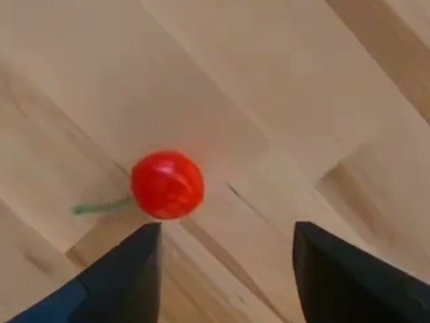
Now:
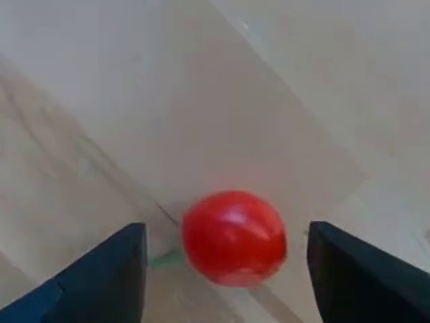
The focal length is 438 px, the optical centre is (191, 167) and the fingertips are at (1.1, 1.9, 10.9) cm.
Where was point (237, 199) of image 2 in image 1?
[169, 155]
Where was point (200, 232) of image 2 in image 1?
[143, 180]
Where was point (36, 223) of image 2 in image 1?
[26, 175]
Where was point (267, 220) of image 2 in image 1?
[191, 172]
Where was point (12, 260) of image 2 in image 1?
[10, 206]
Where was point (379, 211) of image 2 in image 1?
[279, 167]
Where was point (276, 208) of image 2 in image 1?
[197, 164]
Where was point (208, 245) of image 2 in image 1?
[149, 190]
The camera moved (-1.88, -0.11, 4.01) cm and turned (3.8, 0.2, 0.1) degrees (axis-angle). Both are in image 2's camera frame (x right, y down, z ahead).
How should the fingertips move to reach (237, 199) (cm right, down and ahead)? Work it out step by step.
In image 1: (169, 155)
Lens distortion: small
Without the rotation = (169, 155) rotated by (-3.8, -0.2, -0.1) degrees = (167, 184)
Shift in x = 167 − 237 = -70 px
Pixels from centre = 167 − 191 = -24 px
Depth = (focal length × move right − pixels from centre × move ahead) ÷ shift = (438 × (-1.88) − (-24) × 4.01) ÷ (-70) = (-823.44 − (-96.24)) ÷ (-70) = -727.2 ÷ (-70) = 10.4 cm
Right of the camera = (x − centre x) × depth ÷ focal length = (237 − 191) × 10.4 ÷ 438 = 1.1 cm
Down from the camera = (y − centre y) × depth ÷ focal length = (199 − 167) × 10.4 ÷ 438 = 0.8 cm
From the fingertips = (right, down, depth) − fingertips = (1.1, 0.8, 10.4) − (1.1, 1.9, 10.9) = (0.0, -1.1, -0.5) cm
Between the fingers? maybe
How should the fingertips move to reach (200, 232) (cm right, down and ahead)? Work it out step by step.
In image 1: (143, 180)
Lens distortion: small
Without the rotation = (143, 180) rotated by (-3.8, -0.2, -0.1) degrees = (141, 209)
Shift in x = 141 − 200 = -59 px
Pixels from centre = 141 − 191 = -50 px
Depth = (focal length × move right − pixels from centre × move ahead) ÷ shift = (438 × (-1.88) − (-50) × 4.01) ÷ (-59) = (-823.44 − (-200.5)) ÷ (-59) = -622.94 ÷ (-59) = 10.6 cm
Right of the camera = (x − centre x) × depth ÷ focal length = (200 − 191) × 10.6 ÷ 438 = 0.2 cm
Down from the camera = (y − centre y) × depth ÷ focal length = (232 − 167) × 10.6 ÷ 438 = 1.6 cm
From the fingertips = (right, down, depth) − fingertips = (0.2, 1.6, 10.6) − (1.1, 1.9, 10.9) = (-0.9, -0.3, -0.3) cm
Between the fingers? yes
